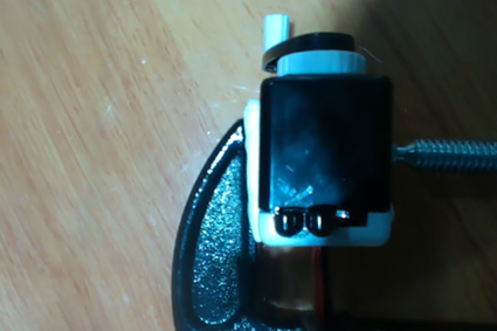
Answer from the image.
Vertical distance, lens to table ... 26.1 centimetres
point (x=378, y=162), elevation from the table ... 8.2 centimetres
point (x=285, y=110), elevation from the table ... 8.3 centimetres
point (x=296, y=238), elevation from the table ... 8.6 centimetres
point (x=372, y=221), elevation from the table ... 8.2 centimetres
